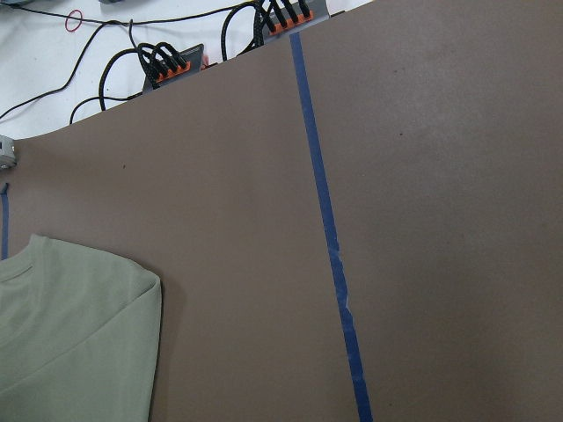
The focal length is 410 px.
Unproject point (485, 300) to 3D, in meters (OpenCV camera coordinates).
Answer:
(0.149, 0.067, 0.299)

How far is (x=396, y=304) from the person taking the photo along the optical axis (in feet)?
1.051

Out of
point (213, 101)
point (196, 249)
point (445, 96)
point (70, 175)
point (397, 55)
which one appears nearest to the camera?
point (445, 96)

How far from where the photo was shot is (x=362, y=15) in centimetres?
38.3

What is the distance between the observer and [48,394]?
41.9 centimetres

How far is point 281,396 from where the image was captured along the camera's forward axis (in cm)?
33.8

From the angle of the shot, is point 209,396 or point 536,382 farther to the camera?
point 209,396

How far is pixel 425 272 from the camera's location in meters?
0.318

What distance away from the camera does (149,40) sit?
2.036ft

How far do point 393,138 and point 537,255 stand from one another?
0.463 ft

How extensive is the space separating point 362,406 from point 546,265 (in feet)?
0.562

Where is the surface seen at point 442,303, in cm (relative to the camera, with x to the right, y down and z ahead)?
(12.2, 7.1, 30.9)

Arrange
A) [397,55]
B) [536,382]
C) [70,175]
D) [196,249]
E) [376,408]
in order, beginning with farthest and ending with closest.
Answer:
[70,175]
[196,249]
[397,55]
[376,408]
[536,382]

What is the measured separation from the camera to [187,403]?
36.6 cm

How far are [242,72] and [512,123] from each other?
0.254 metres

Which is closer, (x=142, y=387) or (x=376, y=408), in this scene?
(x=376, y=408)

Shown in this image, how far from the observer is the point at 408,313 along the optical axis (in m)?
0.316

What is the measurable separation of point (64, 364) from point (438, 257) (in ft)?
1.256

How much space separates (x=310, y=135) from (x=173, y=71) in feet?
0.865

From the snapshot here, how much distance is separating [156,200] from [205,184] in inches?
2.36

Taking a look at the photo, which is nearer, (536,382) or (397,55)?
(536,382)

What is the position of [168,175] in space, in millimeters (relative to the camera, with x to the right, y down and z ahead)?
(-120, -36, 427)

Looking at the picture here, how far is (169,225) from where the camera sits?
41.4 cm
